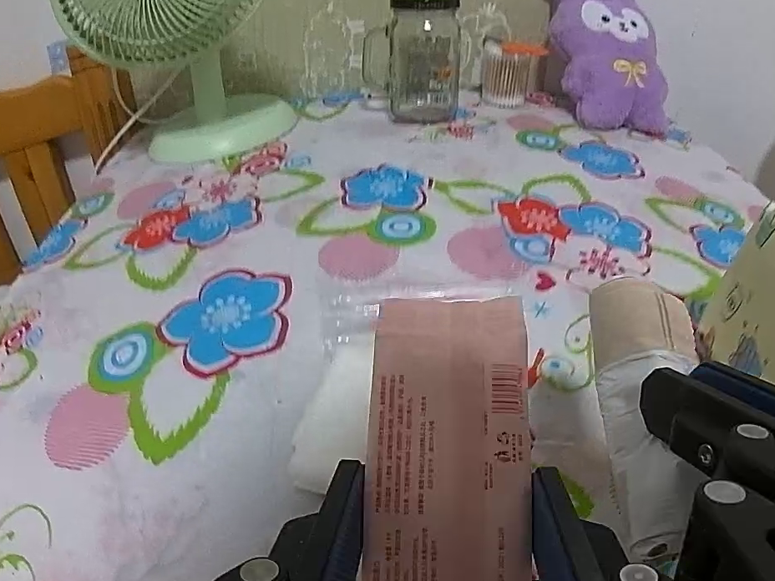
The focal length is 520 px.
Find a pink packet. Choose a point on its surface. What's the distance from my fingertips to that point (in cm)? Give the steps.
Where the fingertips would meet: at (442, 477), depth ≈ 13.1 cm
Pink packet: at (445, 575), depth ≈ 10.4 cm
Forward = object depth − fingertip depth = 10.4 − 13.1 = -2.7 cm
Right of the fingertips ≈ 0.1 cm
Down from the fingertips ≈ 1.6 cm
Total distance = √(forward² + right² + down²) = √((-2.7)² + 0.1² + 1.6²) = 3.1 cm
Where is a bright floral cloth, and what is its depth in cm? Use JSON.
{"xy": [111, 436], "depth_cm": 21.7}
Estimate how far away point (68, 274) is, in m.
0.314
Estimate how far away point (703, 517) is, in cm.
6.7
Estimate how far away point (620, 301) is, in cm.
16.4
